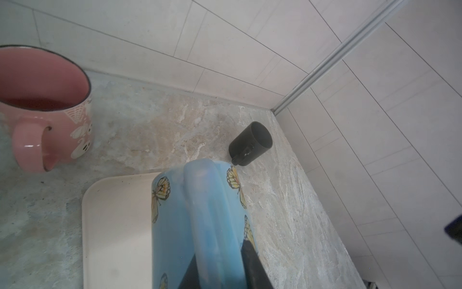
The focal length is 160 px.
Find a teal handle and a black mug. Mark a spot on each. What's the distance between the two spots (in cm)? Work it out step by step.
Teal handle: pixel (217, 250), depth ≈ 7.7 cm
Black mug: pixel (252, 142), depth ≈ 40.3 cm
Difference in the image plane ≈ 10.2 cm
Depth difference = 40.3 - 7.7 = 32.6 cm
Distance = sqrt(difference in the image plane^2 + depth difference^2) = sqrt(10.2^2 + 32.6^2) = 34.2 cm
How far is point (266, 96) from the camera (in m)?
0.716
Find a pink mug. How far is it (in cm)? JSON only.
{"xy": [45, 86], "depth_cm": 21.4}
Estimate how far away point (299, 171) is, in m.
0.651
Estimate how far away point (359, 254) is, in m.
0.605
